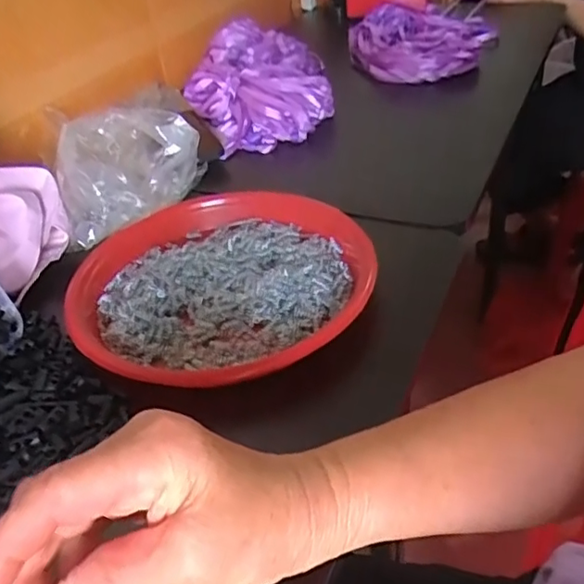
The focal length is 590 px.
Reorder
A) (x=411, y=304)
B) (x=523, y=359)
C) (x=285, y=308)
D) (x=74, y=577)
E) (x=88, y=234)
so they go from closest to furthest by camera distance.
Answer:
(x=74, y=577), (x=285, y=308), (x=88, y=234), (x=411, y=304), (x=523, y=359)

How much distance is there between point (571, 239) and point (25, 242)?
1278mm

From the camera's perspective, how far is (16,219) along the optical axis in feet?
1.64

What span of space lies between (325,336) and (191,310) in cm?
12.4

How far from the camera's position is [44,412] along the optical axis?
0.38 metres

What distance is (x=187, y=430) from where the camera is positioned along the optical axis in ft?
0.73

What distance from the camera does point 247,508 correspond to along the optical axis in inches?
8.81

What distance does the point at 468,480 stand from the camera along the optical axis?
27.9 cm

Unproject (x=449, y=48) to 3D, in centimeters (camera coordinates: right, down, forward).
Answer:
(22.0, -34.1, 82.2)

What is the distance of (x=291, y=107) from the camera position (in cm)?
68.8

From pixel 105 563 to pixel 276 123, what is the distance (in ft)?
1.83

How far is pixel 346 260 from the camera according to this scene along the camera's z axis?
500 millimetres

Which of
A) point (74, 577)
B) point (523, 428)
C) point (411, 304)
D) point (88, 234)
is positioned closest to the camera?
point (74, 577)

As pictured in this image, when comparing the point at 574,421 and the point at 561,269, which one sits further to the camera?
the point at 561,269

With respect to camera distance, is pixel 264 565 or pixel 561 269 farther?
pixel 561 269

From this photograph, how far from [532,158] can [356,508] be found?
45.09 inches

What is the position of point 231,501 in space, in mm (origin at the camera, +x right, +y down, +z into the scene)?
(-23, 79, 220)

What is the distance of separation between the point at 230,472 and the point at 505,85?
86.5 centimetres

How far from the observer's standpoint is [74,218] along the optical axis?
1.681 ft

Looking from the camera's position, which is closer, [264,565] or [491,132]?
[264,565]

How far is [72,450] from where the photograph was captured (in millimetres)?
367

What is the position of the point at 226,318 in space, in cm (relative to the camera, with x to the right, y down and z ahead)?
(-5.0, 2.0, 44.6)

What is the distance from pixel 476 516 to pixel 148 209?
0.39 meters
